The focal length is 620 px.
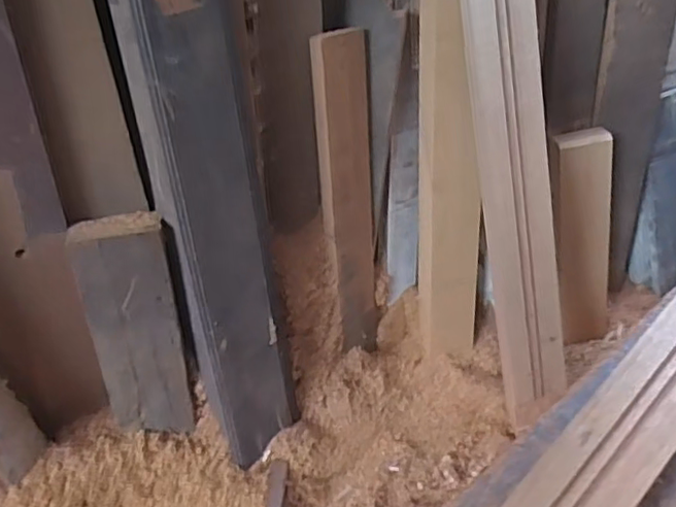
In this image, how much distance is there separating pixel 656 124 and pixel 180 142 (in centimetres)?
90.9

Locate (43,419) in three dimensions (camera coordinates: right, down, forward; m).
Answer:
(-0.454, 0.258, 0.988)

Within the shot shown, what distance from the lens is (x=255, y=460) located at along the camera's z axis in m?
1.07

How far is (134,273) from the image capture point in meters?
0.88

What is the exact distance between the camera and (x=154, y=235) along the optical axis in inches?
34.52

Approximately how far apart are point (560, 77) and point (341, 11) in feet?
1.42

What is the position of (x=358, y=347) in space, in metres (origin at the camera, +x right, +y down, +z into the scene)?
(0.040, 0.185, 1.227)

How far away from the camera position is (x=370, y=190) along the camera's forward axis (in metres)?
1.14

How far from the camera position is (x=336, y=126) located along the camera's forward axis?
3.368ft

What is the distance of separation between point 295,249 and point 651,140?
2.403ft

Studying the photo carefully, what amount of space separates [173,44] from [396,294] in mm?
685

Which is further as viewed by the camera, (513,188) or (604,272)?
(604,272)

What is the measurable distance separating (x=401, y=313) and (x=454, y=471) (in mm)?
340

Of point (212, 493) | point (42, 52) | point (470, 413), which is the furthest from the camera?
point (470, 413)

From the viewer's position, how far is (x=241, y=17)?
2.844 ft

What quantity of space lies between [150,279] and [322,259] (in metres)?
0.33

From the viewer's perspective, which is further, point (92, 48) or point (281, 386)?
point (281, 386)

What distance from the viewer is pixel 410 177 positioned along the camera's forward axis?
1.17 m

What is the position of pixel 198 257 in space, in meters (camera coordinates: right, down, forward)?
(-0.197, 0.005, 0.893)

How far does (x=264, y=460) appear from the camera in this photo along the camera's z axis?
107.4 centimetres

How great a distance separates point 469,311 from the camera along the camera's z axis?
1.28 meters

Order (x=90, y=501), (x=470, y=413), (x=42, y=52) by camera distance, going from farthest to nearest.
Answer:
1. (x=470, y=413)
2. (x=90, y=501)
3. (x=42, y=52)

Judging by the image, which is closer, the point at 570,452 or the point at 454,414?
the point at 570,452
